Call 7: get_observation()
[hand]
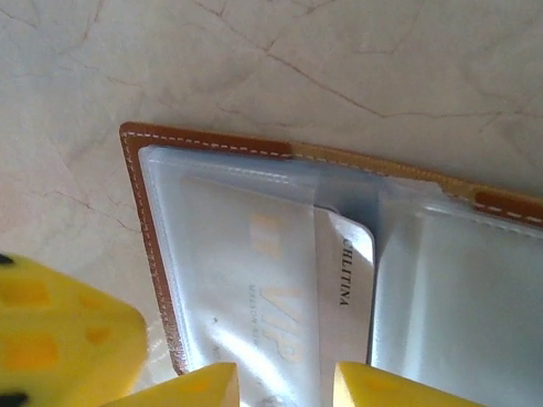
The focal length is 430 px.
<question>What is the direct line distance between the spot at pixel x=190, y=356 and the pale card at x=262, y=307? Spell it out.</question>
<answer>Five centimetres</answer>
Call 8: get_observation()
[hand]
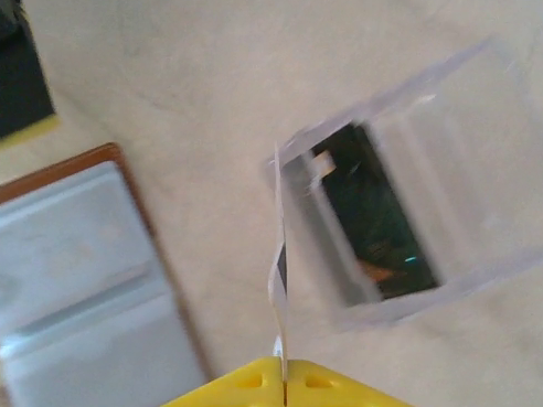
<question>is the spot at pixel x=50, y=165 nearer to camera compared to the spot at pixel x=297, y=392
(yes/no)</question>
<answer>No</answer>
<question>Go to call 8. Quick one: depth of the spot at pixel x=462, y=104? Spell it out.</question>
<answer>Twenty-six centimetres</answer>
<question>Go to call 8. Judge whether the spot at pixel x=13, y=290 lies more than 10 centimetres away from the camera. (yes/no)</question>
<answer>Yes</answer>
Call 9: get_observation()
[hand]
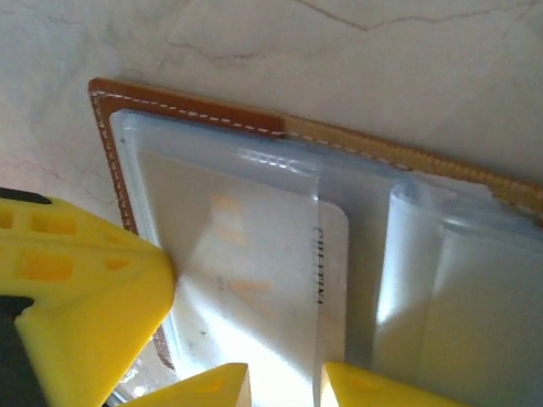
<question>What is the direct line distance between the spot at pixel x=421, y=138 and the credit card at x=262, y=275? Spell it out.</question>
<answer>Four centimetres</answer>
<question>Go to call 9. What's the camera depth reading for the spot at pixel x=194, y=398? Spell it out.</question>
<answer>Seven centimetres</answer>
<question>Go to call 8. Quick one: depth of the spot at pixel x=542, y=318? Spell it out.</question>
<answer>Twenty-four centimetres</answer>
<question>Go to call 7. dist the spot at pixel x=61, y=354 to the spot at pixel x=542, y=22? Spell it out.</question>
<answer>Ten centimetres</answer>
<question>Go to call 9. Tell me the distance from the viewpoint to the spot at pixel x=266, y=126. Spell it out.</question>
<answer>Eight centimetres</answer>
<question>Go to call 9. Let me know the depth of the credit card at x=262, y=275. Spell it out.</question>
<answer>Nine centimetres</answer>
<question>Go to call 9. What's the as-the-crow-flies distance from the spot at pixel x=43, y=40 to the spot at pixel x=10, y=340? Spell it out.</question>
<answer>Eight centimetres</answer>
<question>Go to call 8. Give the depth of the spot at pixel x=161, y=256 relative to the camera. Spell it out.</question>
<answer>Twenty-four centimetres</answer>
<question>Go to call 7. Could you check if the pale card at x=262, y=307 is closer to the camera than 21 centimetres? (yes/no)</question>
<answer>Yes</answer>
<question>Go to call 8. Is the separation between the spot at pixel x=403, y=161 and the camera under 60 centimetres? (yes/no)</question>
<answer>Yes</answer>
